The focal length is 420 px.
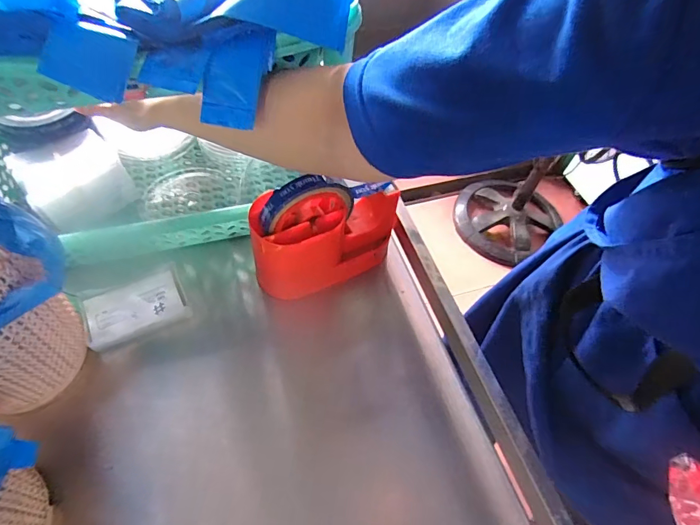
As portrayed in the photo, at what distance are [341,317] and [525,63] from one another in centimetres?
31.9

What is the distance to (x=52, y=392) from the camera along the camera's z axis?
0.36 m

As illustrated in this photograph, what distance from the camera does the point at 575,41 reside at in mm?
167

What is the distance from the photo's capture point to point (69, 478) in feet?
1.13

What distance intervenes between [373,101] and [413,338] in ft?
0.89

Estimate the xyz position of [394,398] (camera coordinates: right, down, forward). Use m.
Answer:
(0.044, 0.137, 0.430)

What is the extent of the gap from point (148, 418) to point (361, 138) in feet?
1.00

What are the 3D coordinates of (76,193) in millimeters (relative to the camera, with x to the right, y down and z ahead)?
(-291, -73, 435)

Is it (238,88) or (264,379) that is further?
(264,379)

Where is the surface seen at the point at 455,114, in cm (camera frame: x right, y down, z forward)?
(5.3, -7.6, 22.0)

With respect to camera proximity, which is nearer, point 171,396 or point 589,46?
point 589,46

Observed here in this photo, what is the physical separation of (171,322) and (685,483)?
1.475 feet

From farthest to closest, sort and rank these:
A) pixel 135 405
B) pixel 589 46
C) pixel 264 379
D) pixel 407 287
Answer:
pixel 407 287, pixel 264 379, pixel 135 405, pixel 589 46

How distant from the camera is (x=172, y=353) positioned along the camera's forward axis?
40.4 cm

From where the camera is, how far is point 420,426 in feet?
1.38

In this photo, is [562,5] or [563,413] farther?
[563,413]

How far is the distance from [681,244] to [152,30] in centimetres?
33.2

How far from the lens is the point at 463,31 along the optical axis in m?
0.21

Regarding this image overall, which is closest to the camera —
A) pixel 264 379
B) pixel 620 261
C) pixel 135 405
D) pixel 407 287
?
pixel 620 261

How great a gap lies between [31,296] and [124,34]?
0.18 meters

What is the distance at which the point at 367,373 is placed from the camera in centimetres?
43.9

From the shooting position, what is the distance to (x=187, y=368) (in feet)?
1.31

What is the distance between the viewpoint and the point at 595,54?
166 millimetres
